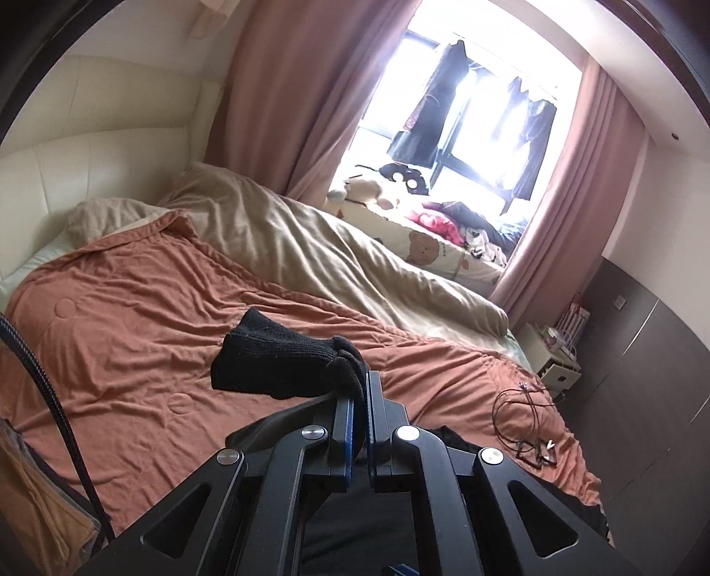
* **the black knit sock at <284, 361> camera distance:** 0.11 m
* **range the black knit sock at <284, 361> to the rust-coloured bedspread at <133, 337>:** 0.53 m
* **depth at the point at <579, 341>:** 1.43 m
* **distance camera to the rust-coloured bedspread at <133, 337>:** 0.42 m
